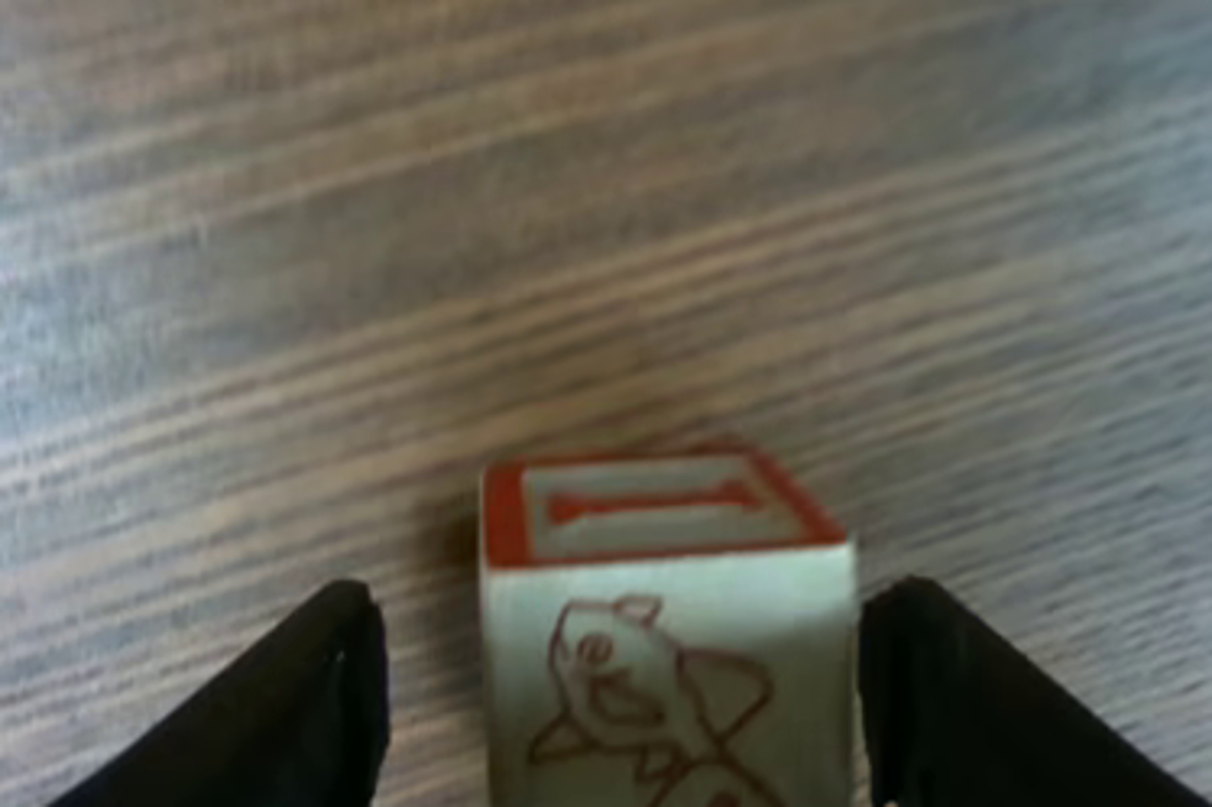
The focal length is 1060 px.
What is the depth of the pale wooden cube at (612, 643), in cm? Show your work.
Real span ≈ 2.8 cm
Edge pixels: (484, 643), (850, 643)
Apparent span = 850 - 484 = 366 px
Distance = focal length × real span / apparent span = 1060 × 2.8 / 366 = 8.1 cm
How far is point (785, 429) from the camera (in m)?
0.112
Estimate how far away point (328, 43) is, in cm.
10.1
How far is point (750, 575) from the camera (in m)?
0.080
